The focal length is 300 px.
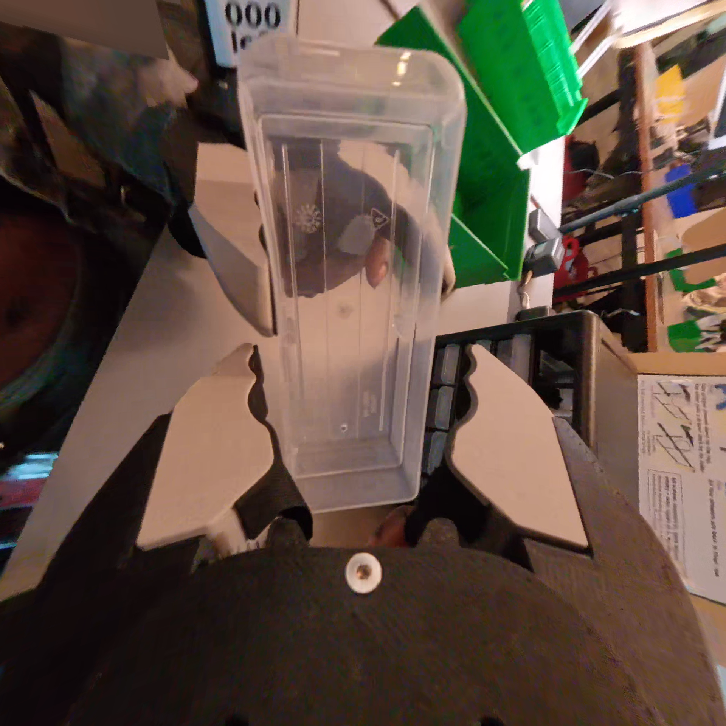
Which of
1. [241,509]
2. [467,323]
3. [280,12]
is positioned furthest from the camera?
[467,323]

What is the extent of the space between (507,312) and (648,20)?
0.743m

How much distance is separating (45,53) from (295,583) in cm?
30.9

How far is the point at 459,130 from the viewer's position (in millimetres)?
82

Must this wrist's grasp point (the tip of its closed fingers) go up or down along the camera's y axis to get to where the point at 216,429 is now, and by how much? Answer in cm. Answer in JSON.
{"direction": "down", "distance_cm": 2.6}

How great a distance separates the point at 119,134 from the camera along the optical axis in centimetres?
20.1

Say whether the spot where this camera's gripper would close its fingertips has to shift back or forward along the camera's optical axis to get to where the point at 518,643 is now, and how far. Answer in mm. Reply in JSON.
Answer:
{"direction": "back", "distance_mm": 102}

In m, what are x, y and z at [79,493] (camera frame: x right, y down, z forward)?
(-0.206, 0.095, 0.222)

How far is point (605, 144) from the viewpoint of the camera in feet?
8.141

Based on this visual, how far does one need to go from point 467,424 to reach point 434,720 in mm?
58

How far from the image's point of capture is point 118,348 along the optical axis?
242 millimetres

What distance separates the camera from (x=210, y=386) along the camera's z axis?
0.097 meters

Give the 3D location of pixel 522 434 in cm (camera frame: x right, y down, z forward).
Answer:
(4.3, 1.9, 8.2)

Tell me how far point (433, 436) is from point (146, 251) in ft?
1.309

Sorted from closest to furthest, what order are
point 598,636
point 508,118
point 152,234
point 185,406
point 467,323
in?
1. point 598,636
2. point 185,406
3. point 152,234
4. point 467,323
5. point 508,118

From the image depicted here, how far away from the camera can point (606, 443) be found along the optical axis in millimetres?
280

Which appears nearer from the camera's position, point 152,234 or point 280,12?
point 280,12

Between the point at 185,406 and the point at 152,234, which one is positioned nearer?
the point at 185,406

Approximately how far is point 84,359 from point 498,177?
62.0cm

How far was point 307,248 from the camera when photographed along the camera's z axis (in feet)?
0.320

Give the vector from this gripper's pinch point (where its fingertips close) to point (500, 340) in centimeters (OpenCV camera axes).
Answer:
(16.6, -1.9, 22.1)

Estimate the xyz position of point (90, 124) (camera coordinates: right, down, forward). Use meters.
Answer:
(-0.179, -0.157, 0.201)

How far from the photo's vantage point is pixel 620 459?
303 millimetres

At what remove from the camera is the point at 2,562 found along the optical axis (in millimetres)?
293

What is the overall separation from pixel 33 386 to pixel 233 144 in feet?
0.835

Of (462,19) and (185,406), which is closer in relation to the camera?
(185,406)

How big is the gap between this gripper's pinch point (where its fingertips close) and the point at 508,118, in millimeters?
751
